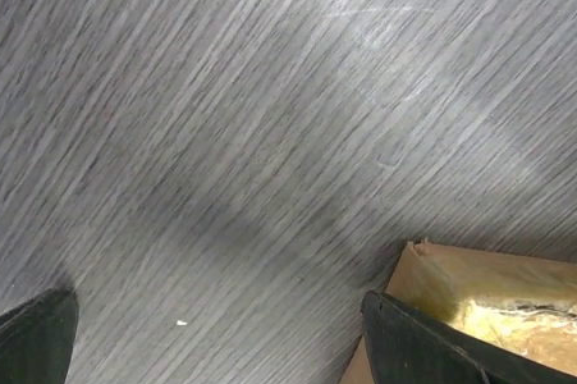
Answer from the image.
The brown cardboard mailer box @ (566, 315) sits ninety-three millimetres from the gripper's fingertips.
